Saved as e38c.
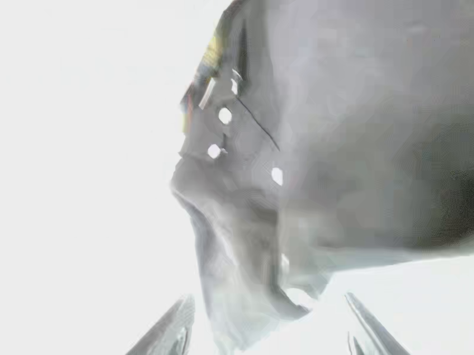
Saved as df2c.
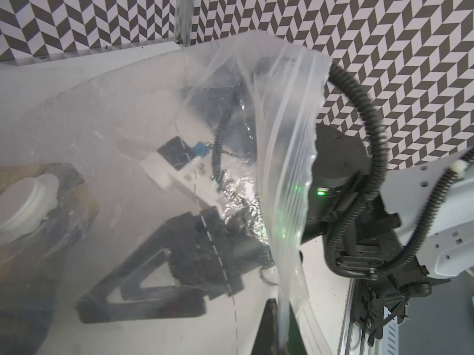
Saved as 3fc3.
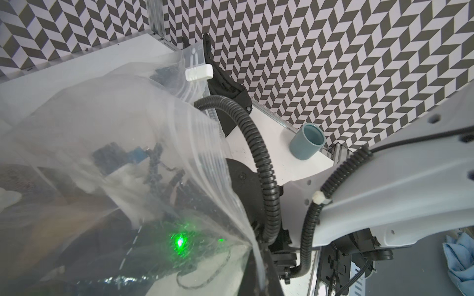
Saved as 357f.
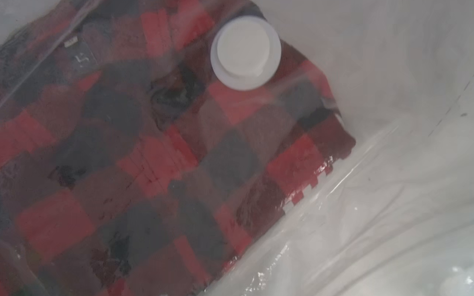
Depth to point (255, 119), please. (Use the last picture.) Somewhere near 17.3cm.
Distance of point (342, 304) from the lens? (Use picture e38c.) It's 13.1cm away.
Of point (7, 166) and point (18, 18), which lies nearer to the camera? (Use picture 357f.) Point (7, 166), by the look of it.
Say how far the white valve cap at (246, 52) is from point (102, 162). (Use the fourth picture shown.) I get 12.5cm.
